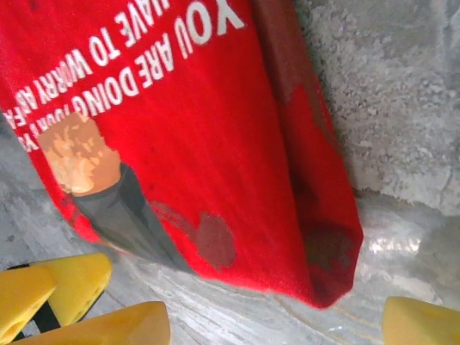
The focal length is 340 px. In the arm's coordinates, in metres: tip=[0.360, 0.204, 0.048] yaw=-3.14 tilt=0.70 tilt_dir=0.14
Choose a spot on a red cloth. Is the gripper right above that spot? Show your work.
Red cloth: pixel (239, 174)
Spot straight below the gripper: (337, 251)
Error right in the picture ≈ -0.014 m
Error up in the picture ≈ 0.039 m
Picture right, in the arm's axes = (cos(yaw), sin(yaw)) = (cos(-3.14), sin(-3.14)) = (-1.000, -0.002)
Picture up, in the arm's axes = (-sin(yaw), cos(yaw)) = (0.002, -1.000)
Move = error right × picture right + error up × picture up = -0.014 × (-1.000, -0.002) + 0.039 × (0.002, -1.000) = (0.014, -0.039) m
Goal = tip + move = (0.360, 0.204) + (0.014, -0.039) = (0.374, 0.165) m
Length of the move = √(0.014² + (-0.039)²) = 0.041 m
Lined up (within 0.02 m)? 0.041 ≥ 0.02, so no
